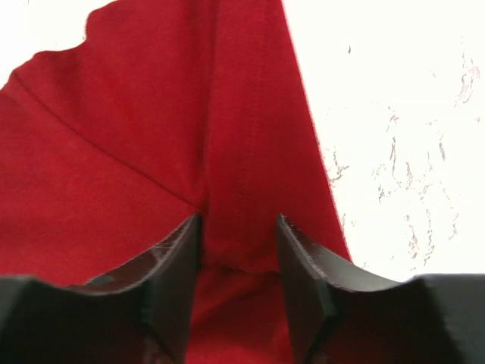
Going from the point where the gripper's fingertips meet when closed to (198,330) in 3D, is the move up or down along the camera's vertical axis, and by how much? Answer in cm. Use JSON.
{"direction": "down", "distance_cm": 5.2}

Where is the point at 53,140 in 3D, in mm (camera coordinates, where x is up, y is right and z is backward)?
(21, -91, -142)

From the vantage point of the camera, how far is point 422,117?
0.536ft

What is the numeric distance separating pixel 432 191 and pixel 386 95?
0.059m

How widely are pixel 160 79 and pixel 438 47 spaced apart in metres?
0.154

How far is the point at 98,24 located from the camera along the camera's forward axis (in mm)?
147

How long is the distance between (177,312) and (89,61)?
0.408 ft

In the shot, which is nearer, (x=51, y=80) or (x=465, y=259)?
(x=51, y=80)

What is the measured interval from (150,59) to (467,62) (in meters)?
0.174

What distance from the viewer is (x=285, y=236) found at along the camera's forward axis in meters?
0.121

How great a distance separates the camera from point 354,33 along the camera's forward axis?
161 millimetres

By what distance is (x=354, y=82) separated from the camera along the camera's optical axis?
16.1cm

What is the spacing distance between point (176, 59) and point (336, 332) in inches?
5.42

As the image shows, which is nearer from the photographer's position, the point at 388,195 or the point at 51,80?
the point at 51,80

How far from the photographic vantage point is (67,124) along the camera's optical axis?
0.142m

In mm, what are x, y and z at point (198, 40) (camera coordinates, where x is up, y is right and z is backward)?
(72, -21, -149)

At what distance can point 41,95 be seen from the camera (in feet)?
0.462

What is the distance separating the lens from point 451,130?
16.5 centimetres

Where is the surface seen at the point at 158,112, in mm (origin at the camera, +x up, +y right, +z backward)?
(35, -41, -146)

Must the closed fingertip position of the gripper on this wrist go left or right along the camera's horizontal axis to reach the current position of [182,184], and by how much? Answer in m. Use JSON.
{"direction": "left", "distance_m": 0.027}

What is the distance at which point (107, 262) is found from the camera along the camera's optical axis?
143mm

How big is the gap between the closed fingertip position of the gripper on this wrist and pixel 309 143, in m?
0.055

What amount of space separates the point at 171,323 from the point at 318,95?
130 millimetres

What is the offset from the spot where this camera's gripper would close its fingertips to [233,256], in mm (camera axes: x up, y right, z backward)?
(-15, -2, 3)

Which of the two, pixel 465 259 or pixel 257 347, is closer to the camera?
pixel 257 347
